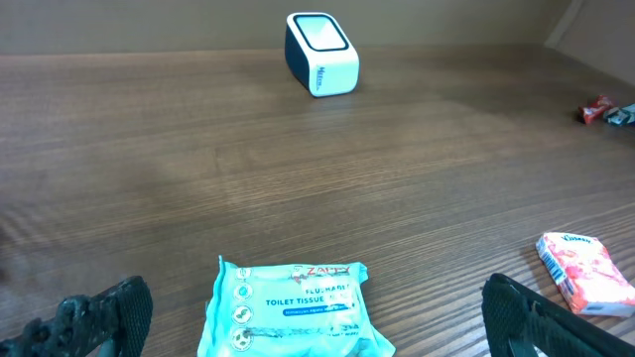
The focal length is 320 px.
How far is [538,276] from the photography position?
0.30 meters

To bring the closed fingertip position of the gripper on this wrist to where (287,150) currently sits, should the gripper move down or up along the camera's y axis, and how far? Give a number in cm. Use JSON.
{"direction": "up", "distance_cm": 6.9}

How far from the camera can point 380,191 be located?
363 mm

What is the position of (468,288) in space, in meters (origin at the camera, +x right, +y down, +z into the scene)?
(0.134, 0.097, 0.285)

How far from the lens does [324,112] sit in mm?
472

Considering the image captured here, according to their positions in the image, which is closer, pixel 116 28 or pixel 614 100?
pixel 116 28

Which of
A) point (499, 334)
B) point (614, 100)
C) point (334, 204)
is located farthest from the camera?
point (614, 100)

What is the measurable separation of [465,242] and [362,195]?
11.4cm

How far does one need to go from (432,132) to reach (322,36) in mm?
221

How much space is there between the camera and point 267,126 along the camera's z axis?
16.80 inches

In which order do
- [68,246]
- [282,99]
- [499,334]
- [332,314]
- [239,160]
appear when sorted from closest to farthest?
[499,334], [332,314], [68,246], [239,160], [282,99]

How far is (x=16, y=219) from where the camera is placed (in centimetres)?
27.4

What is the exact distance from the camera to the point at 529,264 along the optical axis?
31.5 cm

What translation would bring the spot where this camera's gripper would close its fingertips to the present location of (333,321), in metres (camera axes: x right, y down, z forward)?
(0.012, 0.063, 0.123)

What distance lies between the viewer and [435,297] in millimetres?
275

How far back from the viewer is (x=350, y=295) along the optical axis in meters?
0.23

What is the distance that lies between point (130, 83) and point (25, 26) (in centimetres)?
17.4

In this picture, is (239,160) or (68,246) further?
(239,160)

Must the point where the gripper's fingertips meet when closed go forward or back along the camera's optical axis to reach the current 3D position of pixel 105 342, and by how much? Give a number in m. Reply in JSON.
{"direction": "back", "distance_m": 0.020}

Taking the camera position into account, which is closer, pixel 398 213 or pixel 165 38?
pixel 398 213

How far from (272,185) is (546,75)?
719 mm

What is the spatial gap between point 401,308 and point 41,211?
0.33 m

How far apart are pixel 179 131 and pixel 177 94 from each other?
92 millimetres

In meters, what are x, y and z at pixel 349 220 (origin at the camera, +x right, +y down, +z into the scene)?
(0.032, 0.042, 0.325)

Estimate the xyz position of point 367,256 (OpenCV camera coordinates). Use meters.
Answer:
(0.045, 0.071, 0.296)

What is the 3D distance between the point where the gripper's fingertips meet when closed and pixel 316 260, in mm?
194

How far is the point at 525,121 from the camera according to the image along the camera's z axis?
0.54 meters
